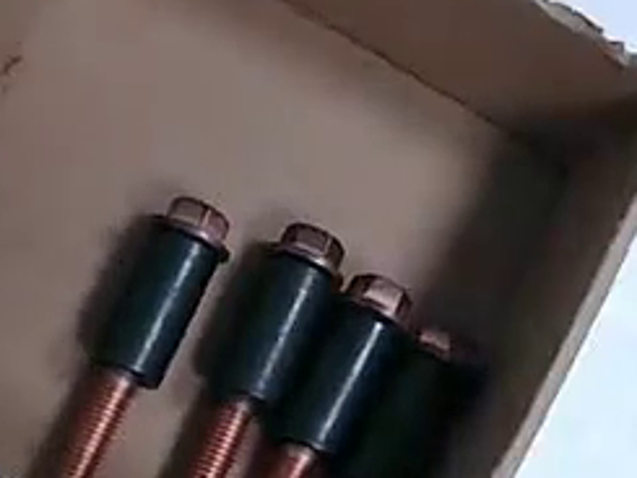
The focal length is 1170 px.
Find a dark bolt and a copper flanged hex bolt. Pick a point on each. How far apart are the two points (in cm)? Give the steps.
Dark bolt: pixel (401, 437), depth ≈ 27.4 cm
Copper flanged hex bolt: pixel (183, 250), depth ≈ 27.4 cm
Gap across the image ≈ 6.7 cm
Depth gap = 27.4 − 27.4 = 0.0 cm
Total distance = √(gap across the image² + depth gap²) = √(6.7² + 0.0²) = 6.7 cm
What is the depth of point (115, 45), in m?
0.30
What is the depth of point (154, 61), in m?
0.30
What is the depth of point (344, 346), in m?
0.28
